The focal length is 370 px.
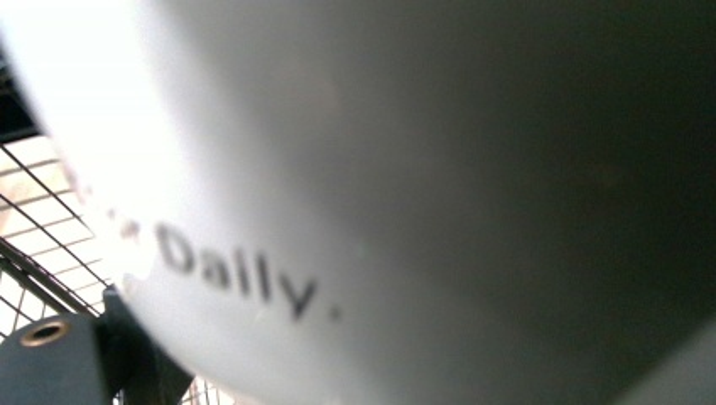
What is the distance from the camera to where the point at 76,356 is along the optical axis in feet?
0.185

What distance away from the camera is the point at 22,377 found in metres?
0.052
